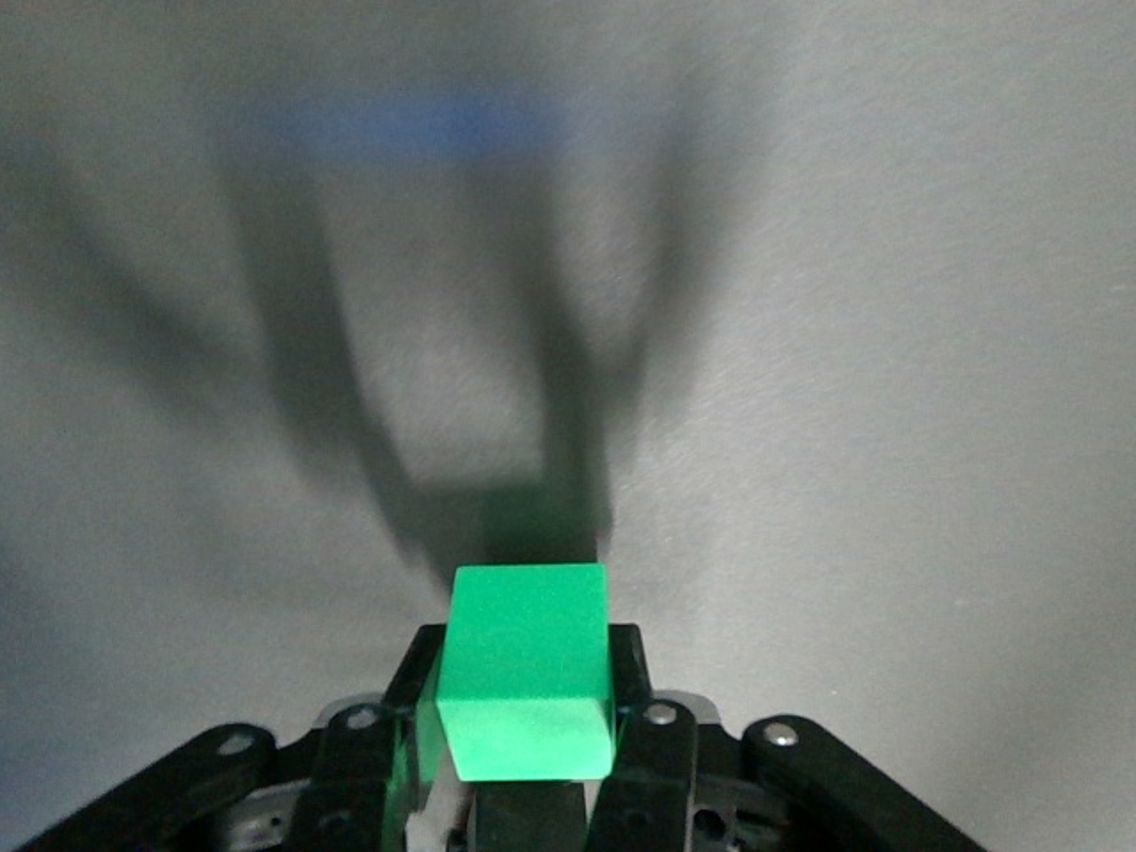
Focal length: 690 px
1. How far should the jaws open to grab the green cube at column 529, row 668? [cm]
about 3 centimetres
